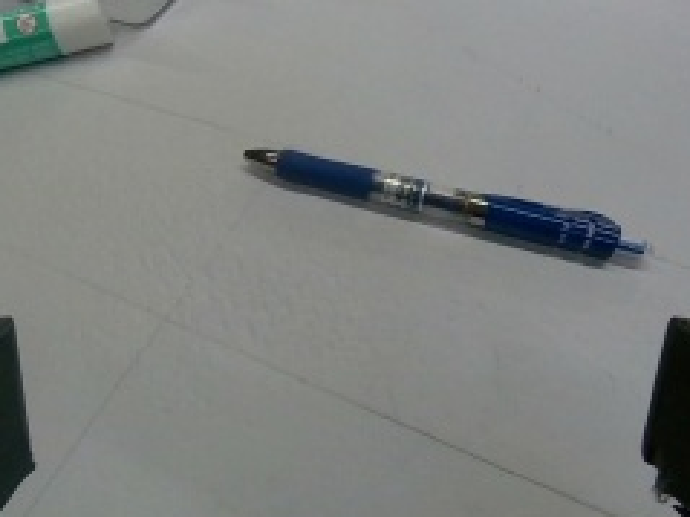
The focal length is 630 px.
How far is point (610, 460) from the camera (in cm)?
18.0
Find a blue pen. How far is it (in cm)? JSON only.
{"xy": [446, 206], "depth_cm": 22.9}
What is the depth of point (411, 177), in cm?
23.7
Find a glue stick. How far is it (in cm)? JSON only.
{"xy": [10, 36], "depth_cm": 30.1}
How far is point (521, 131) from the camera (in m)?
0.255
